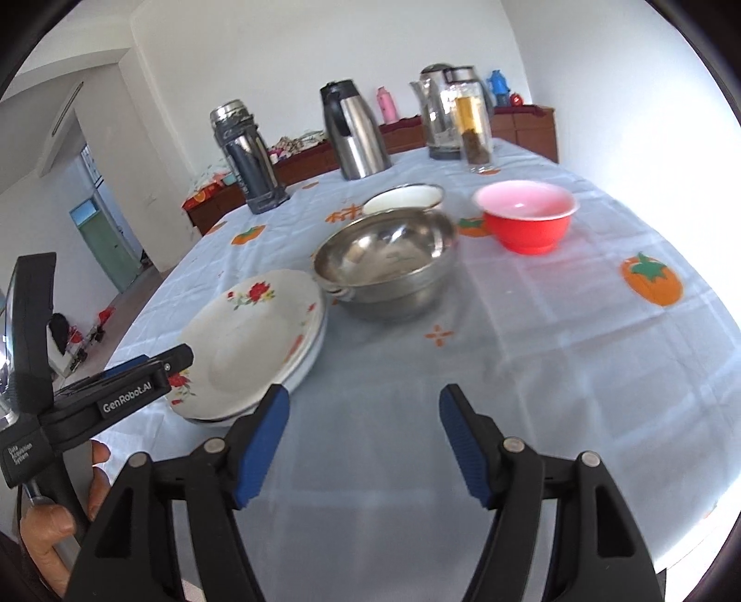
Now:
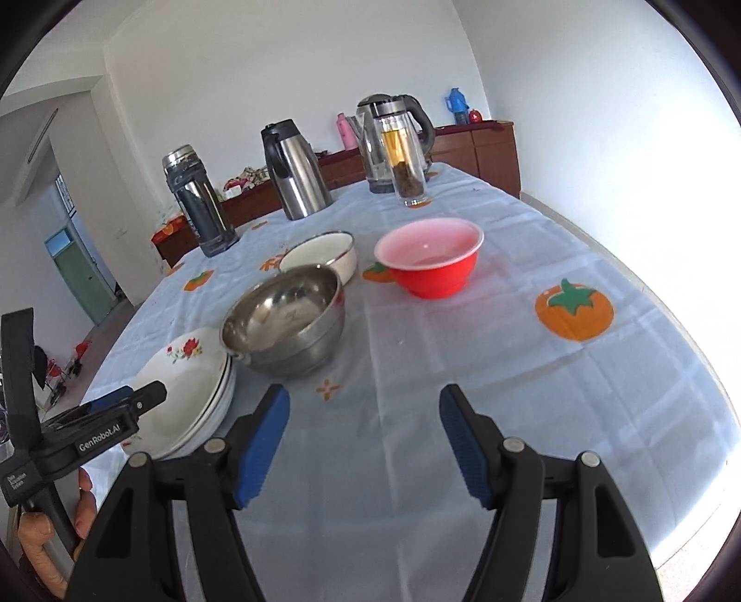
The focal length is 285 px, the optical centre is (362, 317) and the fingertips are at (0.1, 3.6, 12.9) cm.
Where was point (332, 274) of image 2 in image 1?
[442, 217]
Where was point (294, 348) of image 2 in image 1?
[406, 288]
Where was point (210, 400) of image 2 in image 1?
[295, 346]
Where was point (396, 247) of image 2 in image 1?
[493, 202]
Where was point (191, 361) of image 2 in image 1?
[258, 307]
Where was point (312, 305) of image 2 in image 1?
[415, 248]
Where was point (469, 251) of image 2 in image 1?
[567, 211]
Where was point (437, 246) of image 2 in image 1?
[533, 204]
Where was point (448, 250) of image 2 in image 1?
[545, 209]
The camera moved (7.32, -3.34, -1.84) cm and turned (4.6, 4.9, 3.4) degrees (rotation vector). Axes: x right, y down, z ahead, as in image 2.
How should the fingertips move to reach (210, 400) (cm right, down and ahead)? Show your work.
Match in image 1: (295, 346)
Lens distortion: too large to triangulate
Depth by eye ≈ 20.7 cm
Right of the camera ≈ -12.7 cm
Down from the camera ≈ 7.0 cm
Offset = (right, down, depth) - fingertips = (-12.7, 7.0, 20.7) - (0.1, 3.6, 12.9) = (-12.8, 3.4, 7.8) cm
If I closed now, would that point be between the fingertips? no
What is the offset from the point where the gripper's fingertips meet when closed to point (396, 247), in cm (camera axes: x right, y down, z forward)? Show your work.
Match in image 1: (493, 202)
Lens distortion: too large to triangulate
Depth by eye ≈ 31.2 cm
Right of the camera ≈ 3.8 cm
Down from the camera ≈ -7.8 cm
Offset = (right, down, depth) - fingertips = (3.8, -7.8, 31.2) - (0.1, 3.6, 12.9) = (3.7, -11.4, 18.3) cm
If I closed now, would that point be between the fingertips? no
